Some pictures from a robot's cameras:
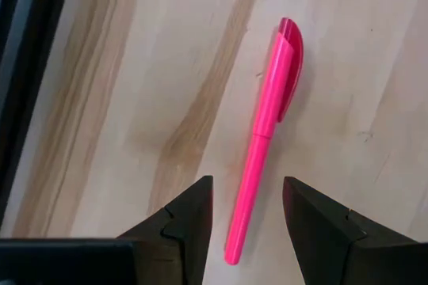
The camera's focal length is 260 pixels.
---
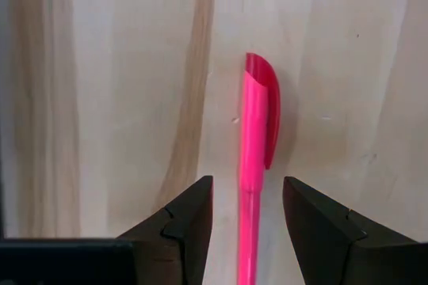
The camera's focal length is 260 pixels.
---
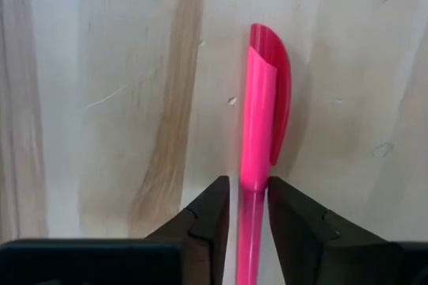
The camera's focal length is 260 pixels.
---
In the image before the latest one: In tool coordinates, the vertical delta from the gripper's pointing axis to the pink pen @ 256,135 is 19mm up.
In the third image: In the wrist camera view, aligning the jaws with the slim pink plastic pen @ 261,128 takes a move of 2mm to the right and 28mm up.
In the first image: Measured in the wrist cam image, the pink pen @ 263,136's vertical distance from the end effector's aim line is 12mm up.
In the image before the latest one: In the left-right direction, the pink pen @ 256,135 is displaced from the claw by 2mm to the right.
